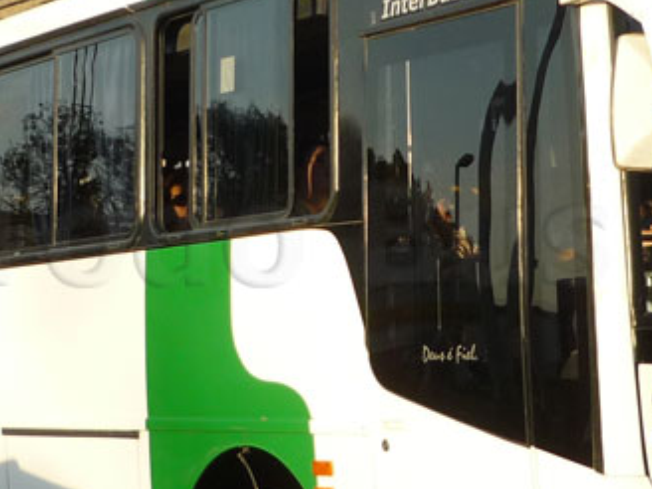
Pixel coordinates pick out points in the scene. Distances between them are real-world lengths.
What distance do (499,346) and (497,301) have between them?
17cm

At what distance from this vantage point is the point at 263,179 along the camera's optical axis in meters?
7.67

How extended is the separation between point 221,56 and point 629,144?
297 cm

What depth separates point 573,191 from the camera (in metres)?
6.09

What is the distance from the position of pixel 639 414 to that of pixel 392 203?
151 centimetres

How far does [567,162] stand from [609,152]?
0.19m

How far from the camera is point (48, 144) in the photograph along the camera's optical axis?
9.34 metres

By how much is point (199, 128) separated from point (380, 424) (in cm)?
196

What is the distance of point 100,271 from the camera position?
8763 millimetres

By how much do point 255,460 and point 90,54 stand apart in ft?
8.16

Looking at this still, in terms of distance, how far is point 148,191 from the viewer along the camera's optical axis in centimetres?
845

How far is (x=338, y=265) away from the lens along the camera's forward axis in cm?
711

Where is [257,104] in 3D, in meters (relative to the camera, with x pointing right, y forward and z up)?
(-0.30, 7.78, 0.61)

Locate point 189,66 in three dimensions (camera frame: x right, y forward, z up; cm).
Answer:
(-63, 828, 83)

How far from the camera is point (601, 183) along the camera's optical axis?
19.6 feet

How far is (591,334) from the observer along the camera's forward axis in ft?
19.6

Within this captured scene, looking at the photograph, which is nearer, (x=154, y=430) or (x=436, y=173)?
(x=436, y=173)

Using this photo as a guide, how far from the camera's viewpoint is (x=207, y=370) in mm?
7882

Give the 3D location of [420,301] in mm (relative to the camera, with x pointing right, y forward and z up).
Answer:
(358, 6725, -215)

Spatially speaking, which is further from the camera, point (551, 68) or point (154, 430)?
point (154, 430)
